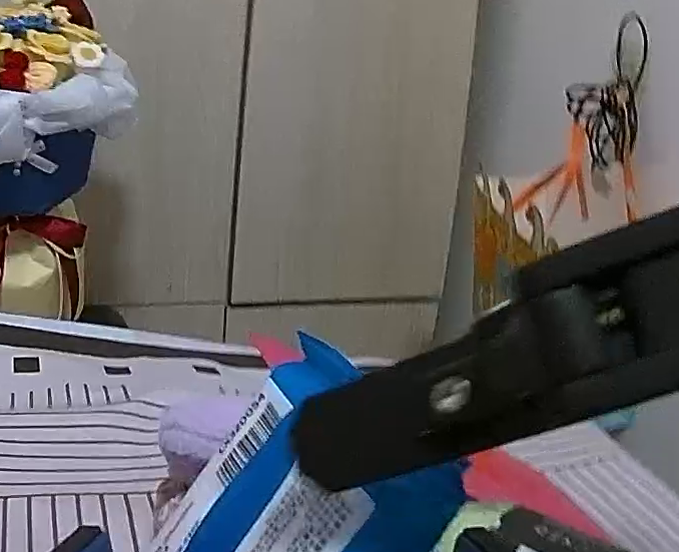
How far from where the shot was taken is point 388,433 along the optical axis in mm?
121

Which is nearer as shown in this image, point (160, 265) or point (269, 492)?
point (269, 492)

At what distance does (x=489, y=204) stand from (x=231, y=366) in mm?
458

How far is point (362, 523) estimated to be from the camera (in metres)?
0.143

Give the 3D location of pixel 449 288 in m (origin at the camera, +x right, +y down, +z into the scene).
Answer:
(0.170, 0.017, 1.154)

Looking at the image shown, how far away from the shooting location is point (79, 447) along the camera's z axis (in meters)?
0.320

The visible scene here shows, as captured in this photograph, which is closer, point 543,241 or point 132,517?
point 132,517

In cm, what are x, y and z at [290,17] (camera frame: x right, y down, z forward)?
(-5.9, -34.5, 95.2)

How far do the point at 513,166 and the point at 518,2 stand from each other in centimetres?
24.8

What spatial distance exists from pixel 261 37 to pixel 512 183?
1.236ft

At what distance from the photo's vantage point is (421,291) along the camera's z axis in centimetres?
115.2

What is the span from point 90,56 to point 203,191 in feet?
1.089

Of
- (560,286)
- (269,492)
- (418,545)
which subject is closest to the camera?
(560,286)

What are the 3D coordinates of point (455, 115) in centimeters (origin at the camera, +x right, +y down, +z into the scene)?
(17.3, -24.0, 109.1)

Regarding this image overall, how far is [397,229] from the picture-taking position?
1104 mm

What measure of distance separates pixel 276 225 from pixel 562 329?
94.9 centimetres

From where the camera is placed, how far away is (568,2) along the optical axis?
0.911 metres

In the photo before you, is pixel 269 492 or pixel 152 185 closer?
pixel 269 492

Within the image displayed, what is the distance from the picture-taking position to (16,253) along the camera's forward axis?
69.2 centimetres

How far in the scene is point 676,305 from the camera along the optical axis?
76 mm

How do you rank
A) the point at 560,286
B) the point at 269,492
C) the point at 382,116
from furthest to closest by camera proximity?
the point at 382,116 → the point at 269,492 → the point at 560,286

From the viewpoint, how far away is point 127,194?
92.9 cm

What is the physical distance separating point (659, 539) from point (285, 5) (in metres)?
0.821
